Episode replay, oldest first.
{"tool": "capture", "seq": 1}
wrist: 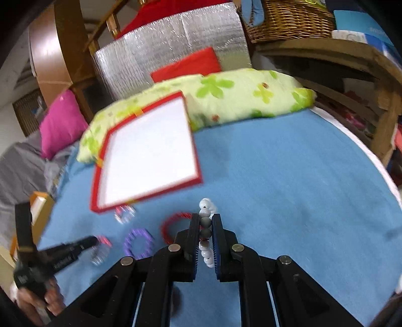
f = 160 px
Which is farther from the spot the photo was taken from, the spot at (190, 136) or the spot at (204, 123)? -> The spot at (204, 123)
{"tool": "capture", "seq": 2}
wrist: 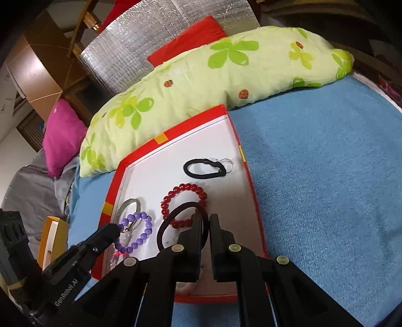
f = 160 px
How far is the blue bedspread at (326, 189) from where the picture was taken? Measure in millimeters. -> Approximately 124 mm
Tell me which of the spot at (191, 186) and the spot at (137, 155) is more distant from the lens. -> The spot at (137, 155)
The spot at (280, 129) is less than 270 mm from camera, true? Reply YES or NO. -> YES
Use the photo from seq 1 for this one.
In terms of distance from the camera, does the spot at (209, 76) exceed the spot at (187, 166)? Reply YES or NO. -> YES
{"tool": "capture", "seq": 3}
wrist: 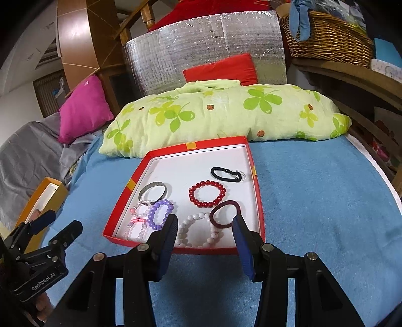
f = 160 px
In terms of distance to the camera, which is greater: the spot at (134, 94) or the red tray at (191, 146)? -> The spot at (134, 94)
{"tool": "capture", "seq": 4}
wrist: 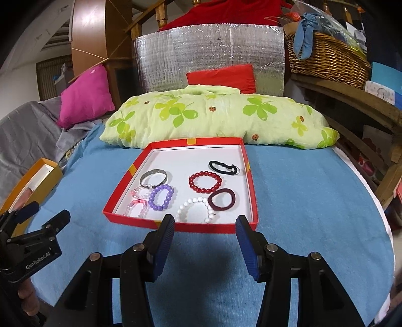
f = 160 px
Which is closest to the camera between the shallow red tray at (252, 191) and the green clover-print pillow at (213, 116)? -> The shallow red tray
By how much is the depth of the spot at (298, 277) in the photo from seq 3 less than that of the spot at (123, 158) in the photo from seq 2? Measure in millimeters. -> 272 mm
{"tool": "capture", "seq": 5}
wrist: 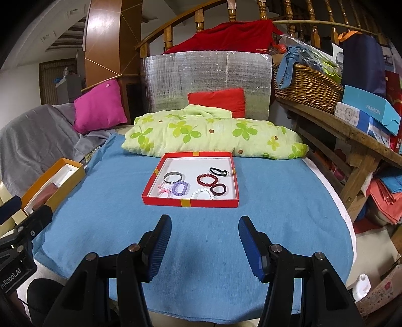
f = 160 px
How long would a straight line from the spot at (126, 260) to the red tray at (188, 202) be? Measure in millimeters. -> Approximately 340 mm
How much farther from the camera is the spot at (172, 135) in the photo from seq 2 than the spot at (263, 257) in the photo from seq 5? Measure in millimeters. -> 220 mm
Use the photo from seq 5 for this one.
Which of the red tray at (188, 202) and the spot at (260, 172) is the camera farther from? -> The spot at (260, 172)
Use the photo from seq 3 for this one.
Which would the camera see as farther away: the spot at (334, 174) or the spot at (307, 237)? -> The spot at (334, 174)
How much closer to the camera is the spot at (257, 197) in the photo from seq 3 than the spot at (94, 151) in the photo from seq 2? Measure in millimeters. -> 111 mm
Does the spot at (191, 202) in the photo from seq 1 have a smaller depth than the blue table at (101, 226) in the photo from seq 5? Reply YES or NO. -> YES
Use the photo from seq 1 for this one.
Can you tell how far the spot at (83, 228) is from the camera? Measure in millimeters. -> Approximately 265 mm
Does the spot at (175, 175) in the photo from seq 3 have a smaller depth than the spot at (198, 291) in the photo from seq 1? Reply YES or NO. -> NO
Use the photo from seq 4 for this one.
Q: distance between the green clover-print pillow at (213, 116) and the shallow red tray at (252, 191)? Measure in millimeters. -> Approximately 255 mm
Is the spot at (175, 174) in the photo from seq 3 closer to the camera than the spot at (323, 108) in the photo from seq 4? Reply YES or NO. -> YES
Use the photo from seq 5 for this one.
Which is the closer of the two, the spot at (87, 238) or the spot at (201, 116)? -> The spot at (87, 238)
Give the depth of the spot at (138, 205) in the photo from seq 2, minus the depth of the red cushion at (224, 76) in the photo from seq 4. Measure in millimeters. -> -537 mm
